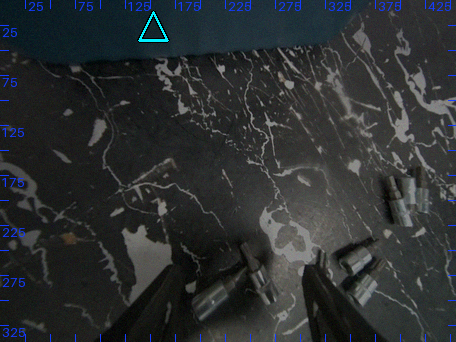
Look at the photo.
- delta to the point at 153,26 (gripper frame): left by 42 mm, up by 102 mm, forward by 45 mm
